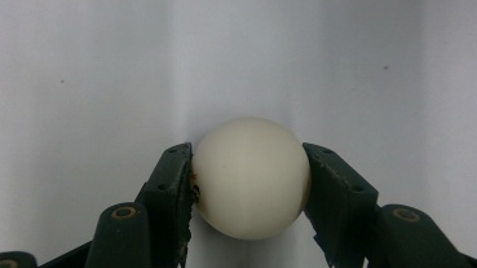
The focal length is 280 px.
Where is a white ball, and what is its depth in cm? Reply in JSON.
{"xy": [250, 159], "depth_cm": 7.1}
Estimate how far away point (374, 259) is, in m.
0.063
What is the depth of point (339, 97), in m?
0.118
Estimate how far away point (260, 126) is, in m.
0.081
